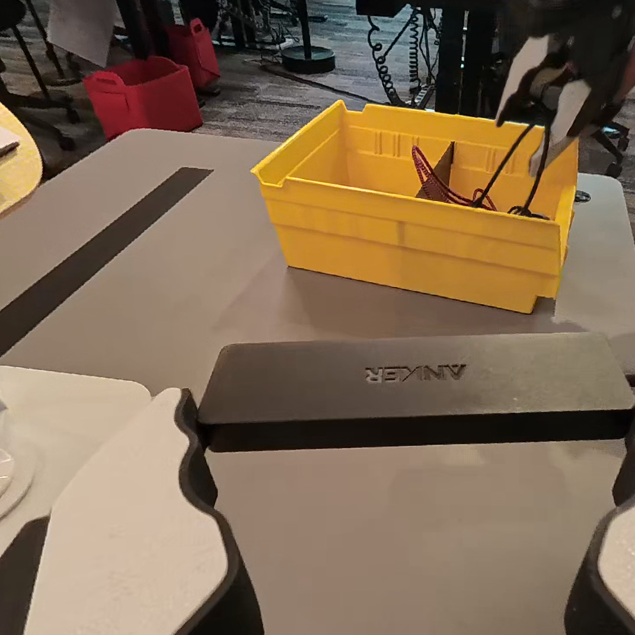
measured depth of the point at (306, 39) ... 3.78 meters
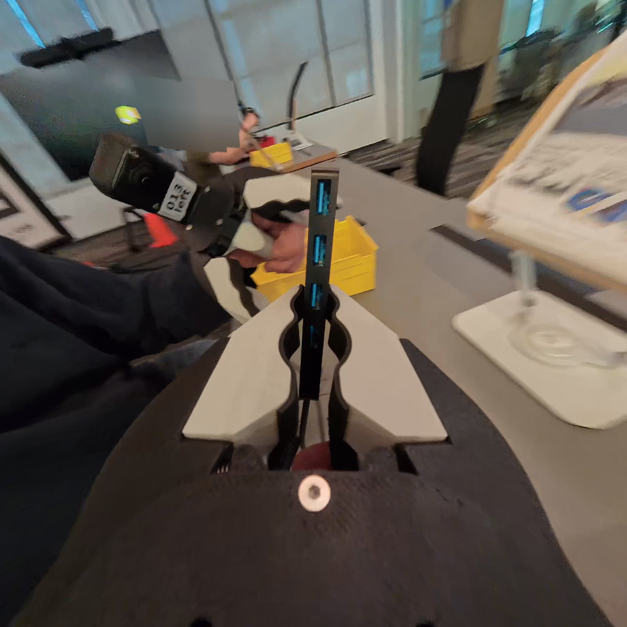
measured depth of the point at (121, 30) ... 3.31 meters
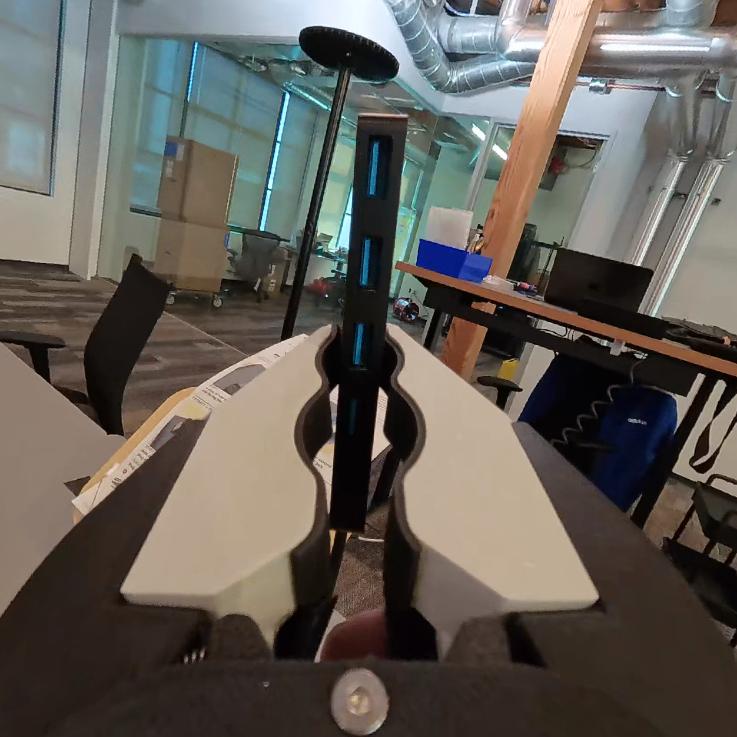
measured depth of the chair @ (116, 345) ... 1.52 meters
